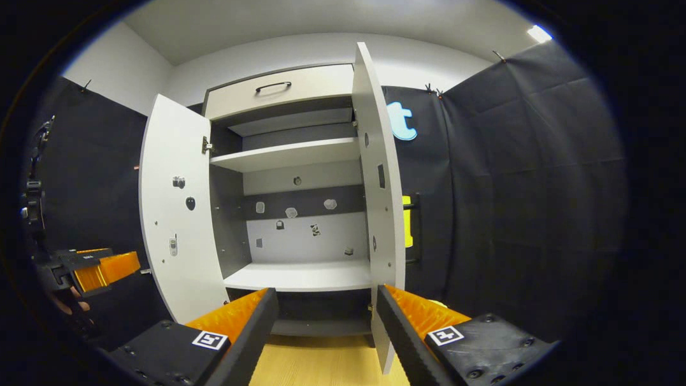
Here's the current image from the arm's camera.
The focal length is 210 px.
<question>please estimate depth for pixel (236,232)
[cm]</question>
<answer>68.8 centimetres</answer>
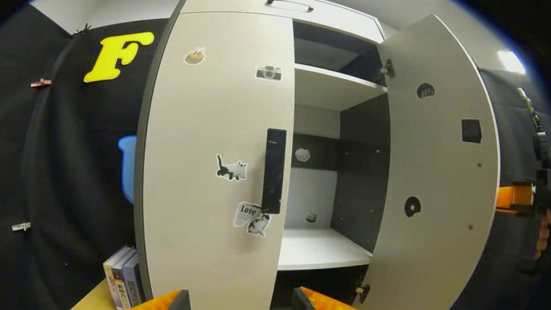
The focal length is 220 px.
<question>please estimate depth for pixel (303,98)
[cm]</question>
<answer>61.1 centimetres</answer>
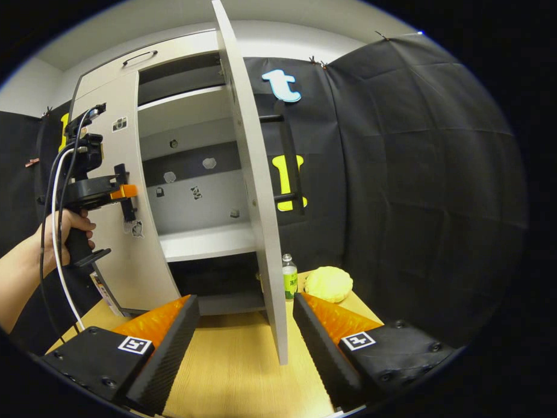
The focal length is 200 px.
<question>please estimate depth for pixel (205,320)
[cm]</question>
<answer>51.6 centimetres</answer>
